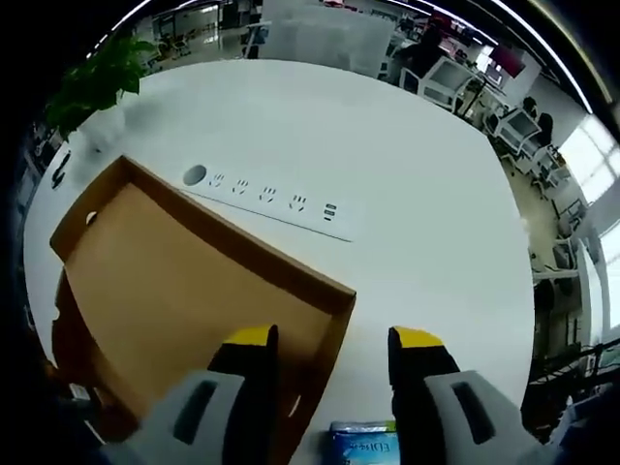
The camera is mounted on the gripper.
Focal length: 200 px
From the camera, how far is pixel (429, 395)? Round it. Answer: Pixel (429, 395) sits about 5 centimetres away.
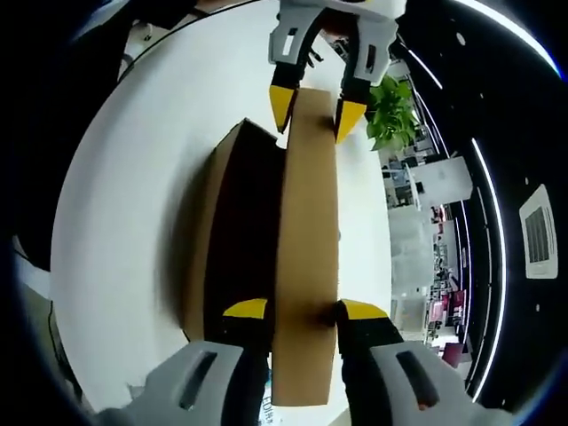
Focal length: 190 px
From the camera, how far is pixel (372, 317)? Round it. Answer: Pixel (372, 317) sits about 8 centimetres away.
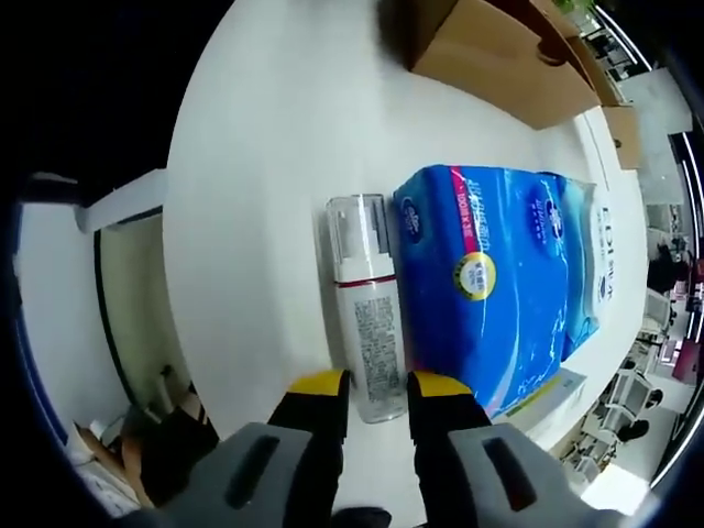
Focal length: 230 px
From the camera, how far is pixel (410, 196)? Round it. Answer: Pixel (410, 196) sits about 10 centimetres away.
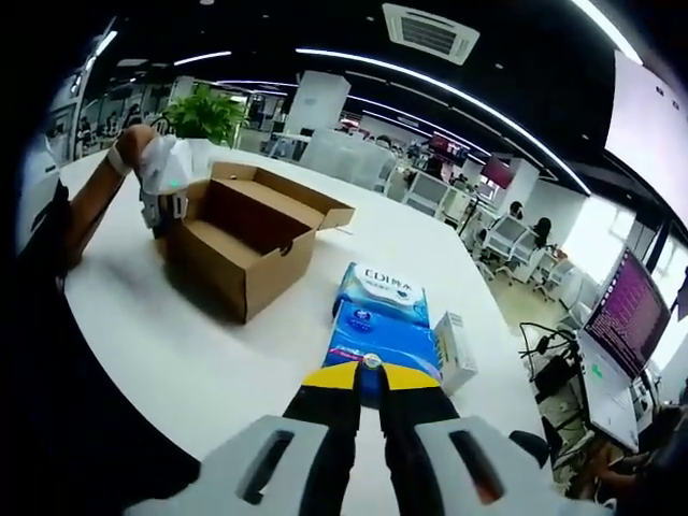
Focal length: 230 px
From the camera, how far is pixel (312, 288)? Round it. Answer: Pixel (312, 288) sits about 37 centimetres away.
